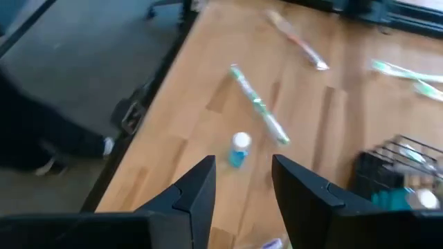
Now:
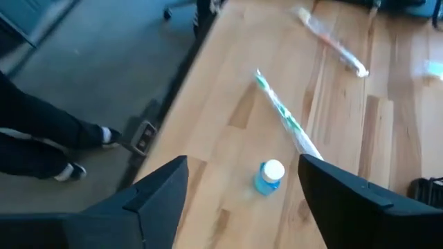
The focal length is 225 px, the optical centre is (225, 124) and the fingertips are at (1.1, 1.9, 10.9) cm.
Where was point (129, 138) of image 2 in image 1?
[120, 119]
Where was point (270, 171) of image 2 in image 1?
[238, 139]
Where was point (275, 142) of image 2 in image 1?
[246, 123]
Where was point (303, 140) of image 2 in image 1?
[270, 122]
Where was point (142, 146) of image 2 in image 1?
[130, 127]
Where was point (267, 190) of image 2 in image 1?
[239, 162]
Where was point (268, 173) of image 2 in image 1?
[237, 142]
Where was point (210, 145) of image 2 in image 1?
[191, 126]
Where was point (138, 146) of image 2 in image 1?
[126, 127]
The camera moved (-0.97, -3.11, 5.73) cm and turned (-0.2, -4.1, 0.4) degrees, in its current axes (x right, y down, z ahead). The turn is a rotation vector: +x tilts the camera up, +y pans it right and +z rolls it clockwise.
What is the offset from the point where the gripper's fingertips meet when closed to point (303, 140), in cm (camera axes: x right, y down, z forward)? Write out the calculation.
Match in image 1: (270, 122)
Lens distortion: small
Without the rotation = (270, 122) rotated by (0.2, 4.1, -0.4) degrees = (287, 121)
Parallax in y = 121 - 140 = -19 px
Pixels from centre = 121 - 124 = -3 px
Depth = (focal length · move down - pixels from centre · move ahead) / parallax = (225 · (-3.11) - (-3) · 5.73) / (-19) = (-699.75 - (-17.19)) / (-19) = -682.56 / (-19) = 35.9 cm
Right of the camera = (x - centre x) · depth / focal length = (303 - 225) · 35.9 / 225 = 12.4 cm
Down from the camera = (y - centre y) · depth / focal length = (140 - 124) · 35.9 / 225 = 2.6 cm
From the fingertips = (right, down, depth) - fingertips = (12.4, 2.6, 35.9) - (1.1, 1.9, 10.9) = (11.3, 0.7, 25.0) cm
Would the fingertips close on that exact spot? no
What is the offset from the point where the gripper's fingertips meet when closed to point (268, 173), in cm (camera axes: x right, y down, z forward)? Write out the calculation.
Match in image 1: (237, 142)
Lens distortion: small
Without the rotation = (237, 142) rotated by (0.2, 4.1, -0.4) degrees = (253, 141)
Parallax in y = 141 - 173 = -32 px
Pixels from centre = 141 - 124 = 17 px
Depth = (focal length · move down - pixels from centre · move ahead) / parallax = (225 · (-3.11) - 17 · 5.73) / (-32) = (-699.75 - 97.41) / (-32) = -797.16 / (-32) = 24.9 cm
Right of the camera = (x - centre x) · depth / focal length = (268 - 225) · 24.9 / 225 = 4.8 cm
Down from the camera = (y - centre y) · depth / focal length = (173 - 124) · 24.9 / 225 = 5.4 cm
From the fingertips = (right, down, depth) - fingertips = (4.8, 5.4, 24.9) - (1.1, 1.9, 10.9) = (3.7, 3.5, 14.0) cm
Would the fingertips close on that exact spot? no
